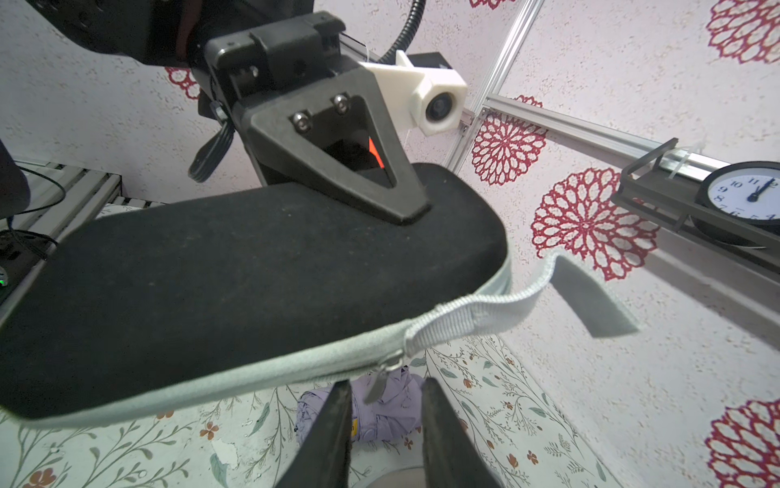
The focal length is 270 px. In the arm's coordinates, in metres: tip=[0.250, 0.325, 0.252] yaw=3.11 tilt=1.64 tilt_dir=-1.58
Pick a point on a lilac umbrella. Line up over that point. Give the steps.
Lilac umbrella: at (397, 421)
Going straight down, the gripper lands at: (388, 394)
Offset right in the image ≈ 0.090 m
Offset up in the image ≈ 0.143 m, ignoring height (the point only appears below the landing spot because of the viewpoint)
Image right, in the arm's axes = (cos(yaw), sin(yaw)) = (cos(3.11), sin(3.11)) = (-1.000, 0.032)
Image up, in the arm's axes = (-sin(yaw), cos(yaw)) = (-0.032, -1.000)
Move = offset right · image right + offset up · image up = 0.090 · (-1.000, 0.032) + 0.143 · (-0.032, -1.000) = (-0.095, -0.140) m
Target = tip + move = (0.250, 0.325) + (-0.095, -0.140) = (0.155, 0.185) m
Distance to move = √((-0.095)² + (-0.140)²) = 0.169 m
Already lined up (within 0.02 m)? 0.169 ≥ 0.02, so no
